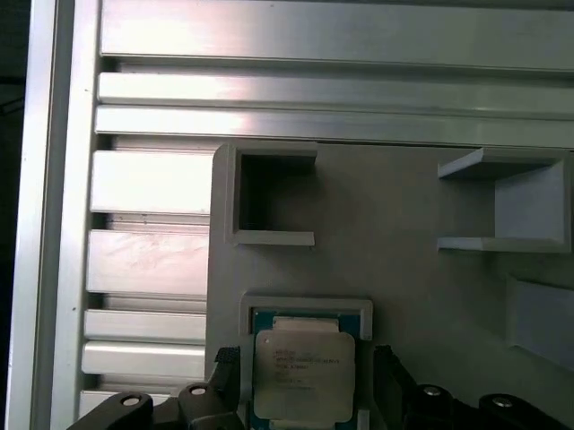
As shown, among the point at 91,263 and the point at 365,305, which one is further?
the point at 91,263

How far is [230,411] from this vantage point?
9.3 centimetres

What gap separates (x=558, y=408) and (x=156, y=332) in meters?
0.19

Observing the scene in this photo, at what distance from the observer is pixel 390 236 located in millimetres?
168

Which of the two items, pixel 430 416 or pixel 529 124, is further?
pixel 529 124

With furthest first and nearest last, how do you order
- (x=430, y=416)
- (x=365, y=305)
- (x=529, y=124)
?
(x=529, y=124) > (x=365, y=305) > (x=430, y=416)

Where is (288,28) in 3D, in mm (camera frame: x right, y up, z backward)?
(2, 97, -179)

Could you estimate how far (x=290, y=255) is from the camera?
16.8 cm

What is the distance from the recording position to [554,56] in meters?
0.18

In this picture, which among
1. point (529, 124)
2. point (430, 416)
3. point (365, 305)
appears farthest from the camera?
point (529, 124)

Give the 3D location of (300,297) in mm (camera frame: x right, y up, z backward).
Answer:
(7, -35, -158)

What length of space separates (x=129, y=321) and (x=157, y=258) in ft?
0.11

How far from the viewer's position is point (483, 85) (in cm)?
17.9

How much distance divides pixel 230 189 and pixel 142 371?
0.11 meters

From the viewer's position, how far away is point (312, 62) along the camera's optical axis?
0.18 meters

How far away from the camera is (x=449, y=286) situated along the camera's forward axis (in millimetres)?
167

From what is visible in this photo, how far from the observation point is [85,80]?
0.18m

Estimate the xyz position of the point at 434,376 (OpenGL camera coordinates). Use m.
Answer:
(0.070, -0.074, -0.166)

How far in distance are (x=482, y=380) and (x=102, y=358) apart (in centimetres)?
18.3

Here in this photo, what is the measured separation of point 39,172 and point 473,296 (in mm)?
221

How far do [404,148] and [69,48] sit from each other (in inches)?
6.99

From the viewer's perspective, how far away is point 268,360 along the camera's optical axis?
0.498 feet

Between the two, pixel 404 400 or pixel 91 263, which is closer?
pixel 404 400
